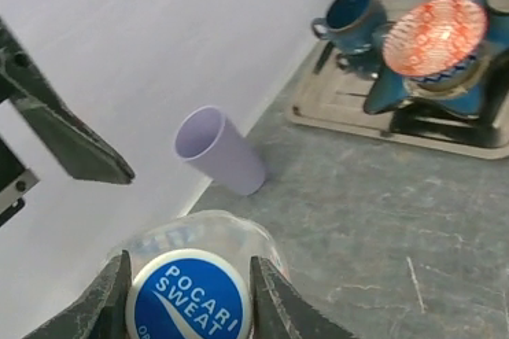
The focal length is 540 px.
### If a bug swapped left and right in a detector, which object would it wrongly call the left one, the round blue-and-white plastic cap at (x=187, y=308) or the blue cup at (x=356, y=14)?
The blue cup.

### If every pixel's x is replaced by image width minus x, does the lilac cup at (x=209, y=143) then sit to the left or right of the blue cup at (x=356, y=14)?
Right.

